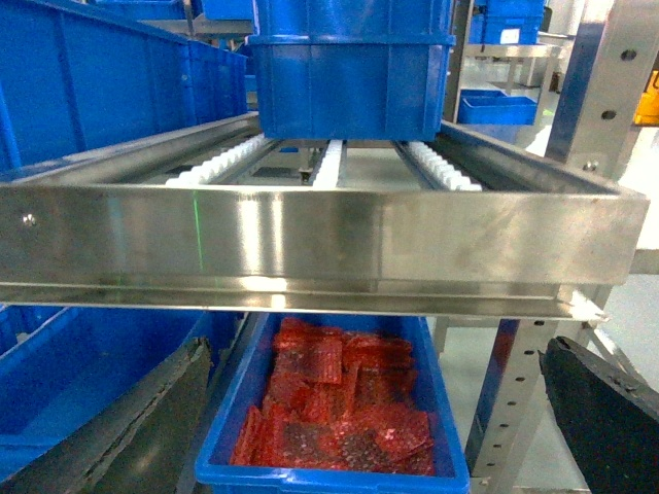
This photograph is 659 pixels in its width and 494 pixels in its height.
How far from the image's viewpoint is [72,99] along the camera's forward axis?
1.459ft

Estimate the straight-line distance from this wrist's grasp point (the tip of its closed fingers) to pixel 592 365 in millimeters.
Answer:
61

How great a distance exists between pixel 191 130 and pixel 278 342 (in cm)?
46.6

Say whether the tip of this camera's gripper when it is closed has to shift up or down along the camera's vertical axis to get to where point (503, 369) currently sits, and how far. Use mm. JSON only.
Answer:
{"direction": "down", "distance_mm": 131}

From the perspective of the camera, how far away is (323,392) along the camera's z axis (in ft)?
2.52

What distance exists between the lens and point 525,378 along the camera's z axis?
55.3 cm

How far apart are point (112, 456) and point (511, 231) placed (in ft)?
0.91

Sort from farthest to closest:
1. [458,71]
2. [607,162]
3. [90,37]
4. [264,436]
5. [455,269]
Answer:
[458,71]
[264,436]
[90,37]
[607,162]
[455,269]

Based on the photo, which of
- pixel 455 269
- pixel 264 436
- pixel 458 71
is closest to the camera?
pixel 455 269

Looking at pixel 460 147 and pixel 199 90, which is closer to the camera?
pixel 460 147

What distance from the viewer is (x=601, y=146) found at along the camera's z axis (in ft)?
1.26

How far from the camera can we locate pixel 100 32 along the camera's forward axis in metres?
0.49

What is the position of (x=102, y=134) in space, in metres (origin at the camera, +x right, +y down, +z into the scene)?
(-0.287, -0.150, 0.505)

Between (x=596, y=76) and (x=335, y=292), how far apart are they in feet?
0.96

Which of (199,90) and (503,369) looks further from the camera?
(199,90)

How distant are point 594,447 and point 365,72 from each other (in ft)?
2.34

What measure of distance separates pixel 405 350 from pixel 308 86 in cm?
54.8

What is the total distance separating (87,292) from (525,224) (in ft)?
1.10

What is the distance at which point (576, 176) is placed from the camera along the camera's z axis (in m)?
0.34

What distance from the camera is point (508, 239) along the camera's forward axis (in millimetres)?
289

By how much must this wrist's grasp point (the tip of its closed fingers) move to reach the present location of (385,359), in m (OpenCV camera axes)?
(0.094, 0.194, 0.763)

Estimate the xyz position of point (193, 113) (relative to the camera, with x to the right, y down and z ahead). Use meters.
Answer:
(-0.273, -0.272, 0.786)

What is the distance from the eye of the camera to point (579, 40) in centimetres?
36.8

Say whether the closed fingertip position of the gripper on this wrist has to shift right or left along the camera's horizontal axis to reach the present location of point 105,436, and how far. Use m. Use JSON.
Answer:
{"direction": "left", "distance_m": 0.046}

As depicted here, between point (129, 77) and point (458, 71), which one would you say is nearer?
point (129, 77)

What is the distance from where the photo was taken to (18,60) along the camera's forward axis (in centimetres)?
37.1

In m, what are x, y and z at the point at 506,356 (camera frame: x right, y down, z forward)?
(0.224, 0.133, 0.543)
